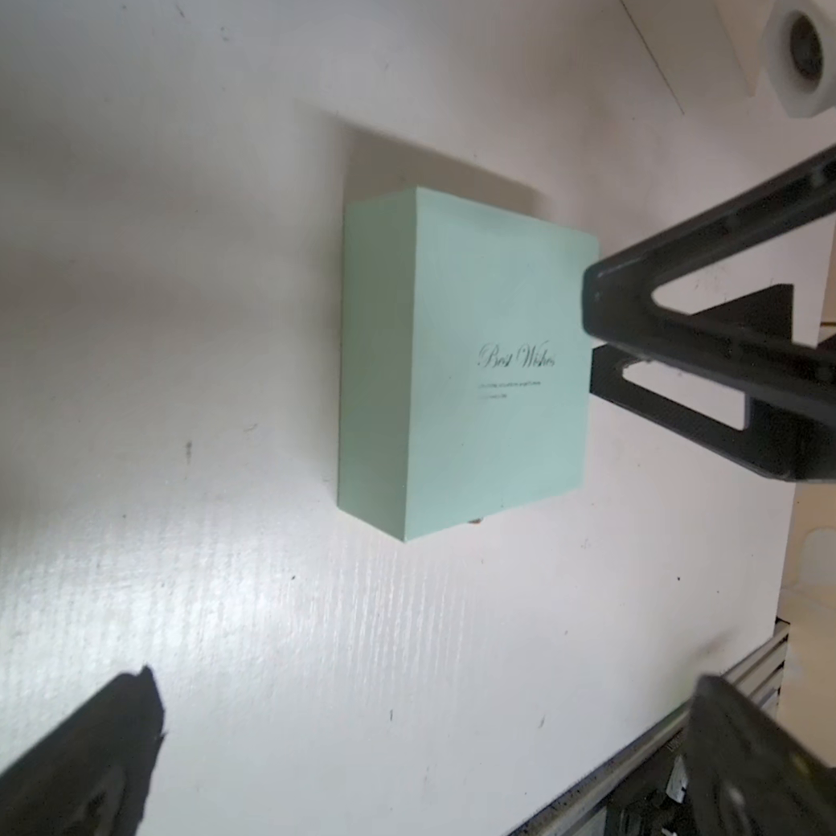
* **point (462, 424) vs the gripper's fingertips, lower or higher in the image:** Higher.
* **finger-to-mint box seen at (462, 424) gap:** 86 mm.
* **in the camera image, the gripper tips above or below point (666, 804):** Above.
